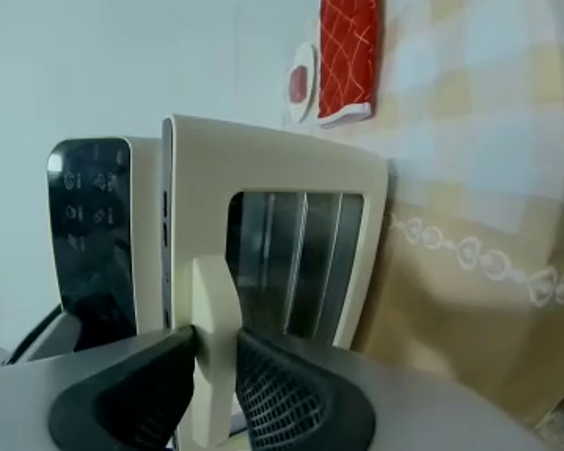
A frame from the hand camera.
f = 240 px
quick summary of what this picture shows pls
A gripper is at the handle of a cream countertop appliance with a windowed door and a dark control panel, on a checked tablecloth with a red quilted item nearby, all seen sideways.
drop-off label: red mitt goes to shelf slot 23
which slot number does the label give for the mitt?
shelf slot 23
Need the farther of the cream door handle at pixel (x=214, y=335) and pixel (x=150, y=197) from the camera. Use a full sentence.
Comparing pixel (x=150, y=197) and the cream door handle at pixel (x=214, y=335), the more distant object is pixel (x=150, y=197).
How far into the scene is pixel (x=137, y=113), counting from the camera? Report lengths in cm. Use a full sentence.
From the lens, pixel (x=137, y=113) is about 49.5 cm away.
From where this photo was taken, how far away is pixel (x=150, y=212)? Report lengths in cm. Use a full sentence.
The estimated depth of pixel (x=150, y=212) from the camera is 13.3 cm.
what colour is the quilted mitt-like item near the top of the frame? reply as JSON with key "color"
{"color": "red"}
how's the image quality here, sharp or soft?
It's a bit soft, with the gripper fingers blurred up close.
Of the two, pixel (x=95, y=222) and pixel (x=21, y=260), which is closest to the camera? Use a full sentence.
Checking pixel (x=95, y=222) against pixel (x=21, y=260), the one with less depth is pixel (x=95, y=222).
